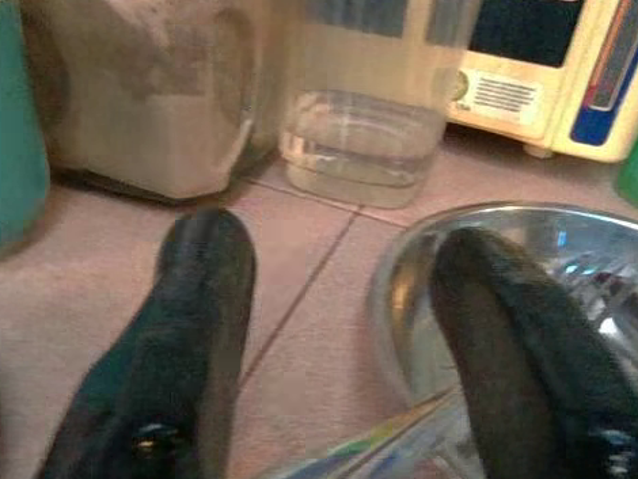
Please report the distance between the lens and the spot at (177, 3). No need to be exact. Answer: 0.20m.
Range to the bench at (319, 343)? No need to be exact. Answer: 0.20m.
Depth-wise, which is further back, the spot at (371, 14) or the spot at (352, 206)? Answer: The spot at (352, 206).
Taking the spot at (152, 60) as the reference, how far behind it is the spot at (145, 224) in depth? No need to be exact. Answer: 0.04m.
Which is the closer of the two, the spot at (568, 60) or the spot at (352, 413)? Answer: The spot at (352, 413).
